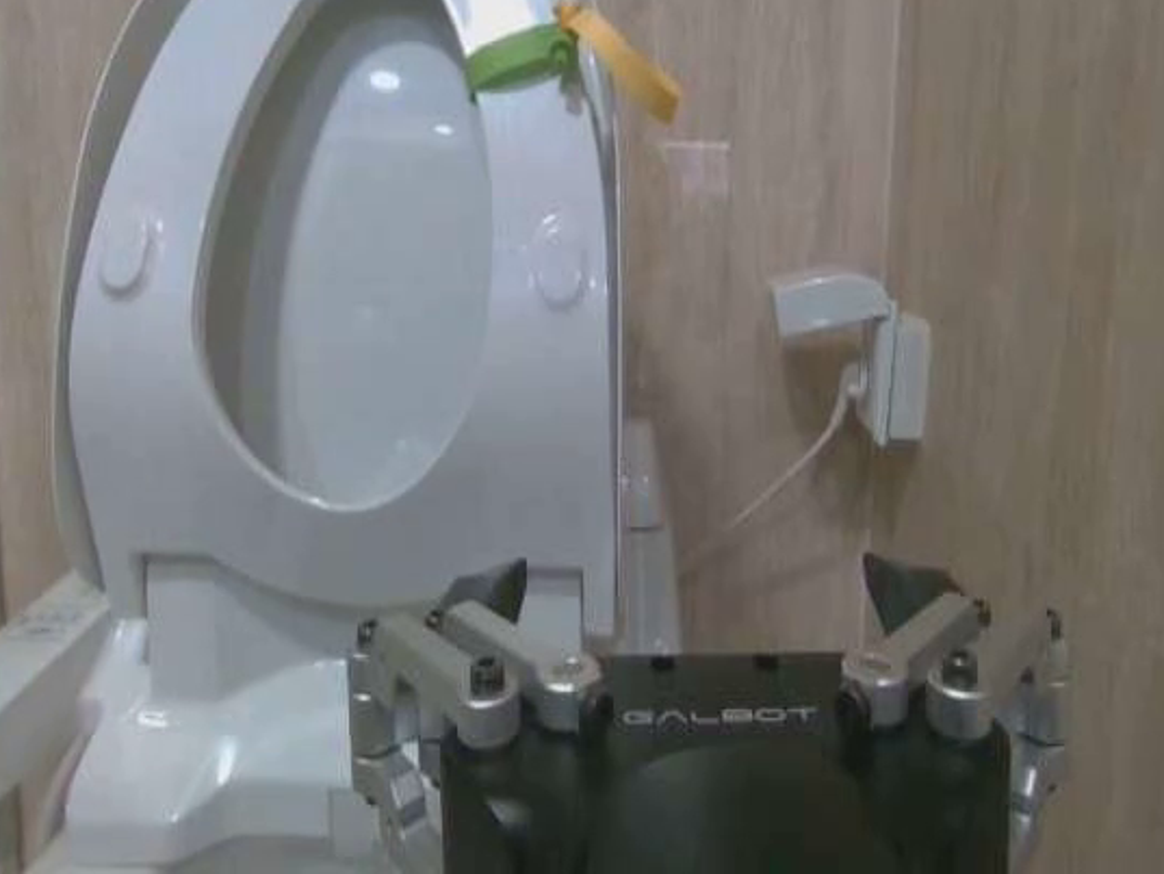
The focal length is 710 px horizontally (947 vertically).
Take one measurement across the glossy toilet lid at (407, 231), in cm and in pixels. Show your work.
True size ≈ 37.1 cm
Edge pixels: (70, 227), (614, 234)
Size in the image = sqrt((614 - 70)^2 + (234 - 227)^2) = 544 px
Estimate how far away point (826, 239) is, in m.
0.831
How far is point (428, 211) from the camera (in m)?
0.546
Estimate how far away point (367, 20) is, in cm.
54.1
